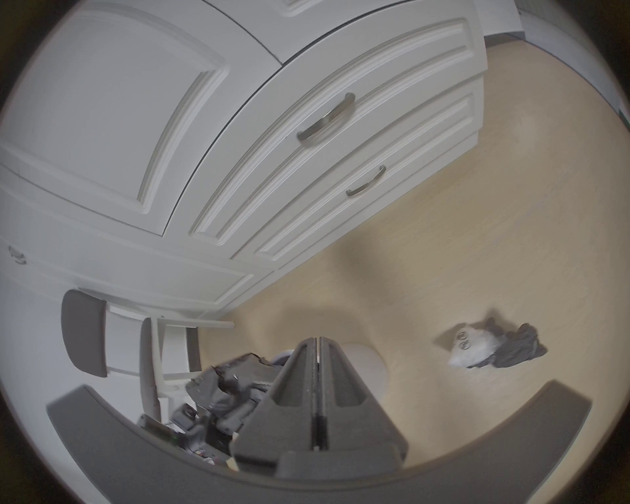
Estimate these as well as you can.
how far the spot at (342, 149) from the spot at (419, 227)
[centimetres] Leave out the unit.
30.6
Could you estimate how far the spot at (349, 192) is from the camera? [centimetres] Leave out the unit.
37.8
Depth estimate for the spot at (439, 236), please. [centimetres] Leave out the unit.
38.5
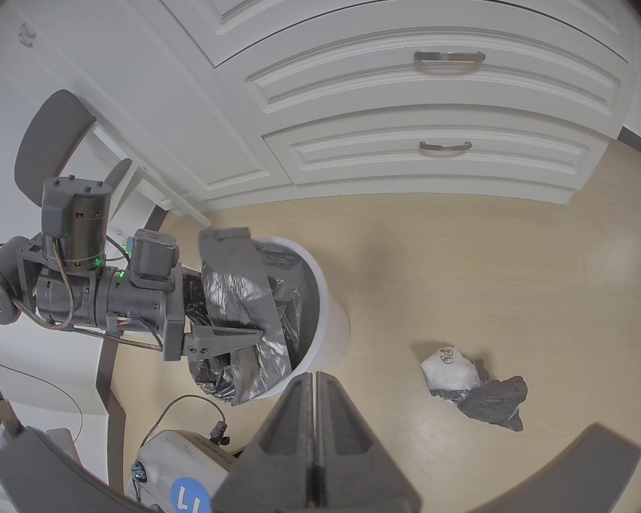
how far the spot at (156, 387) from the spot at (307, 264)
[centimetres] Leave out the unit.
83.7
Could you estimate how far the spot at (361, 349) is from the camera? [centimetres] Leave out the unit.
40.6
Depth estimate for the spot at (156, 387), please. [centimetres] Leave out the unit.
54.6
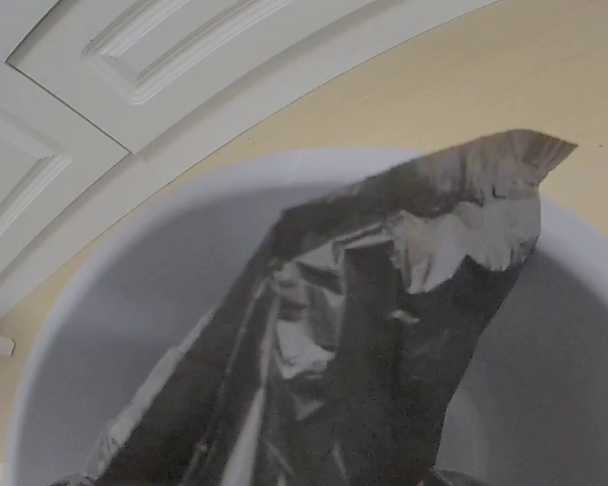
how far the spot at (98, 85) from the spot at (252, 92)
[centimetres] Leave out the unit.
17.4
Could you estimate how far the spot at (242, 30) is from the camera? [centimetres] Leave out the unit.
33.6
Depth estimate for the spot at (98, 85), please. [centimetres] Leave out the unit.
31.5
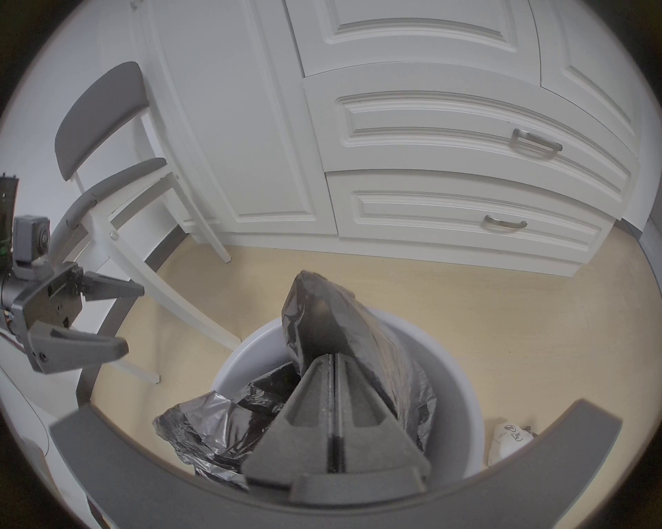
how far the spot at (369, 206) from the spot at (406, 139)
[centimetres] Leave out the unit.
16.3
Could you estimate how far the spot at (383, 191) is from the camera? [centimetres] Leave out the unit.
34.7
Depth estimate for the spot at (271, 178), please. [centimetres] Leave out the unit.
39.7
